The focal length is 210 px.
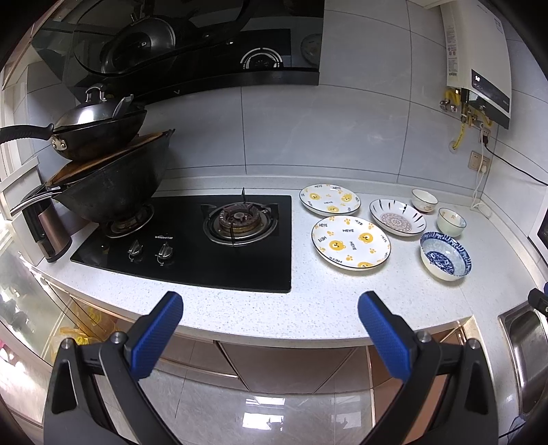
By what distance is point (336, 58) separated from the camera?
476 mm

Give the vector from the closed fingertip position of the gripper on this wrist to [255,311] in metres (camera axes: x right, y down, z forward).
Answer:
(-0.028, 0.111, 0.229)

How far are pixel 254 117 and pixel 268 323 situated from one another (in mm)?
606

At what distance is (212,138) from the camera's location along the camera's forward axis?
67.6 centimetres

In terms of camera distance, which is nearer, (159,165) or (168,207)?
(159,165)

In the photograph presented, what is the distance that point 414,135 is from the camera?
587 mm

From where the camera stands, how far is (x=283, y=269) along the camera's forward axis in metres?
0.437

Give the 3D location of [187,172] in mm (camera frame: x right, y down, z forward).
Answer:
(-326, -226, 758)

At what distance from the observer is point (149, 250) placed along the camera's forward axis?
489 millimetres

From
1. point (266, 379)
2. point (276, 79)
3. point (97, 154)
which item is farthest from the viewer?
point (266, 379)

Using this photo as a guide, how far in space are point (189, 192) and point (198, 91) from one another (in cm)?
38.0

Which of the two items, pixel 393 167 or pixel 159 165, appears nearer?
pixel 159 165

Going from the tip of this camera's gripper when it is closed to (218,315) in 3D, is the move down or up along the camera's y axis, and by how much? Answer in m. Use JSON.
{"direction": "down", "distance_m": 0.120}

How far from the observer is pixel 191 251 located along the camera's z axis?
0.485 metres

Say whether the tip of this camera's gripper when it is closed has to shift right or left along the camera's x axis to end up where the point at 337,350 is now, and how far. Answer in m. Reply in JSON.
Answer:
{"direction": "right", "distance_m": 0.135}

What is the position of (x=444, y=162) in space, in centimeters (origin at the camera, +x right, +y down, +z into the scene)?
(71.2, -27.7, 62.1)

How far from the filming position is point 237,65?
46.9 cm

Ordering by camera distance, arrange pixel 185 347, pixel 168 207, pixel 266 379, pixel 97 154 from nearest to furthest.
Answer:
pixel 97 154 → pixel 185 347 → pixel 266 379 → pixel 168 207

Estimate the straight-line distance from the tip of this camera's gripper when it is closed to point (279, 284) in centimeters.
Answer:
28.3

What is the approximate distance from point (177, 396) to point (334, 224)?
1122 mm

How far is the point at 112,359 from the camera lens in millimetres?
49

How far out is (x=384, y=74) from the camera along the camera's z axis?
477mm

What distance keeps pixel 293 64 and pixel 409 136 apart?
479 millimetres

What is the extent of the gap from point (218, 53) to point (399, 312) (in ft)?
2.608

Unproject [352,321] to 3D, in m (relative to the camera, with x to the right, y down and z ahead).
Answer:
(0.144, 0.163, 0.330)

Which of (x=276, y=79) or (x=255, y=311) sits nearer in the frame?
(x=255, y=311)

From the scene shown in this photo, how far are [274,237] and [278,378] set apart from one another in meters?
0.447
